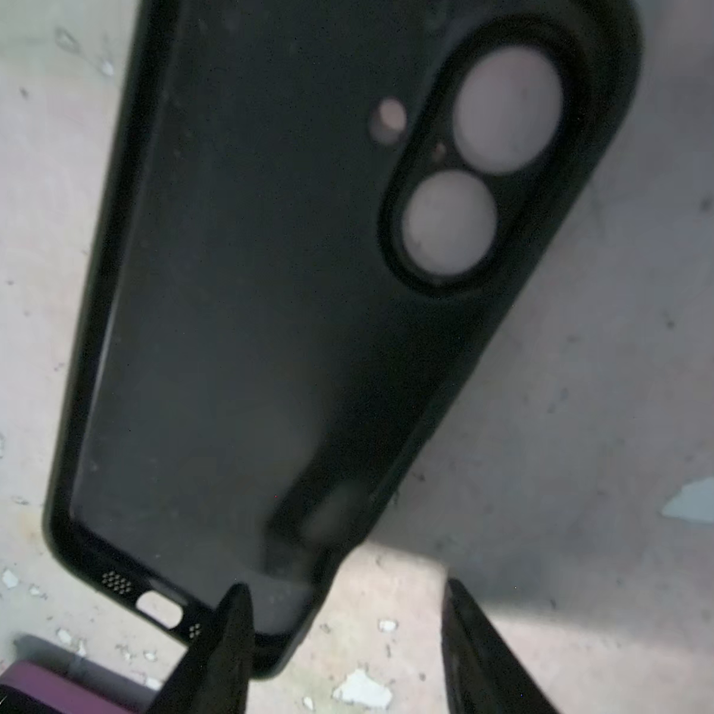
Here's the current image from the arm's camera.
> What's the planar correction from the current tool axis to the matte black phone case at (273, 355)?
1.3cm to the left; 5.2cm up.
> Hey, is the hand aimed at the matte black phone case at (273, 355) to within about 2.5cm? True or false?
False.
